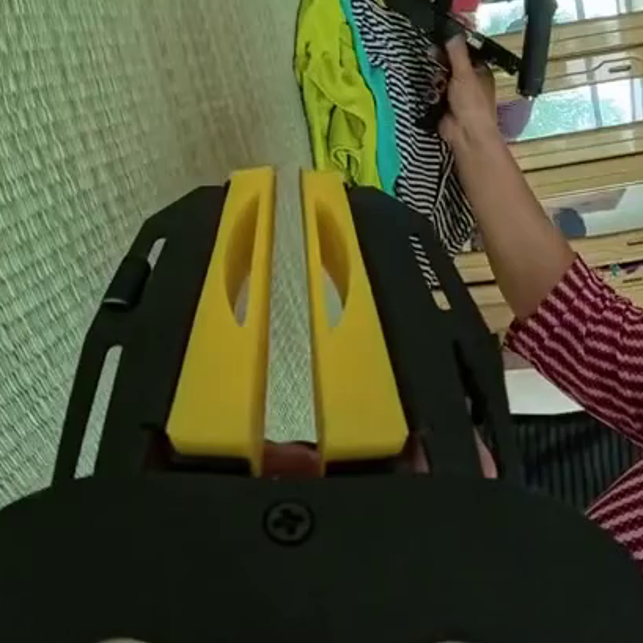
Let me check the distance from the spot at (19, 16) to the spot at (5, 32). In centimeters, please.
About 1.5 cm
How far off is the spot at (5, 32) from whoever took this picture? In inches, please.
About 6.1 in
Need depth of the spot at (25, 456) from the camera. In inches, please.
About 7.8 in
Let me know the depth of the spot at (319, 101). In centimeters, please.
About 52.7 cm
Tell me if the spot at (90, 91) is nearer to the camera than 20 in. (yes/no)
Yes
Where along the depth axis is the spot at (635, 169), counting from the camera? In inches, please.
About 59.6 in
